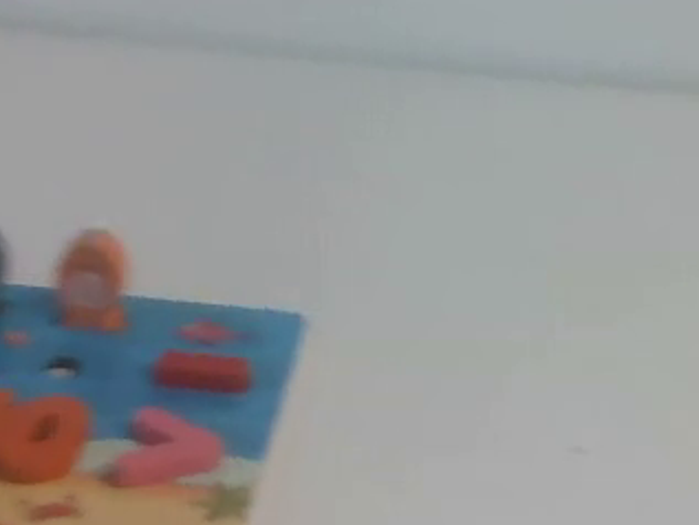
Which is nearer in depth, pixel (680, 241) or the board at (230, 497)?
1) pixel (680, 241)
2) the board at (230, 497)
2
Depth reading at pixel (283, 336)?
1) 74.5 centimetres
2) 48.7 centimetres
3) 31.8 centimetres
2
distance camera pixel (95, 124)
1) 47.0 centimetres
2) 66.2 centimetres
2
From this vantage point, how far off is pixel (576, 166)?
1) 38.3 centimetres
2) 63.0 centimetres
2
